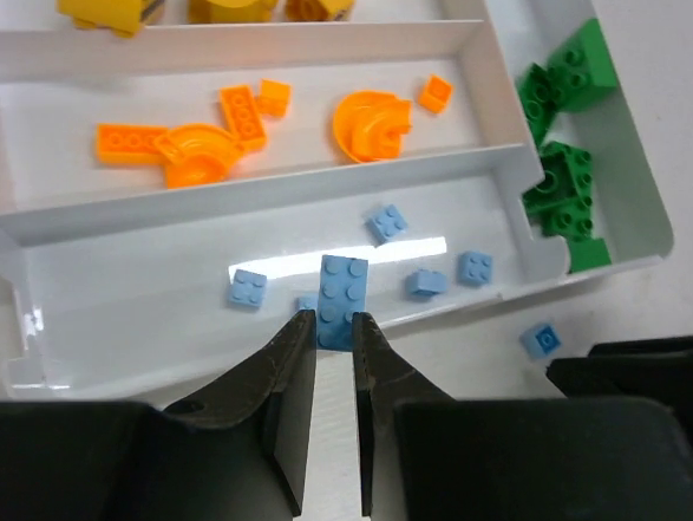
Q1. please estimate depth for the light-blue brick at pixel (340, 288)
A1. ~15.4 centimeters

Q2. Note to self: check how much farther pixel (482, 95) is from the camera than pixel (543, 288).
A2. ~5.5 centimeters

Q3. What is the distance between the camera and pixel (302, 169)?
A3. ~25.3 centimeters

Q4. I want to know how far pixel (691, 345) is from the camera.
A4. ~22.7 centimeters

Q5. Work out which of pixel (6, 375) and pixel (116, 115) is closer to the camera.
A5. pixel (6, 375)

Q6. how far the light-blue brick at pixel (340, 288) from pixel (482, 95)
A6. ~19.6 centimeters

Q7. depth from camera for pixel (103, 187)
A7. ~22.3 centimeters

